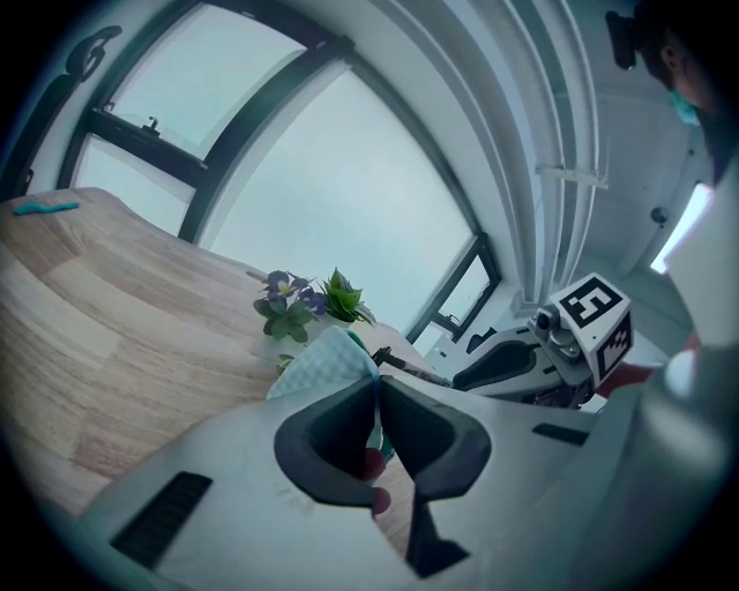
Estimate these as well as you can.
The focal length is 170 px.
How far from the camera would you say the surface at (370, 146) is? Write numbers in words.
seven hundred fifty-two millimetres
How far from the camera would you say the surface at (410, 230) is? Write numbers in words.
one thousand one hundred seventeen millimetres
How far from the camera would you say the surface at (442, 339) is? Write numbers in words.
one thousand one hundred sixty-four millimetres
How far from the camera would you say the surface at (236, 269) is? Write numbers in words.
four hundred seventeen millimetres
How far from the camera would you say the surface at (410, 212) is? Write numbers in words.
one thousand fifty-five millimetres
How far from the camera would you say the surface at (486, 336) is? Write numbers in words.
one thousand four hundred eighty-three millimetres
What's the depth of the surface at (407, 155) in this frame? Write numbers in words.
eight hundred fifty-seven millimetres
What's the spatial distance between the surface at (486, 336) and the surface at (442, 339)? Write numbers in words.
six hundred eighty-five millimetres
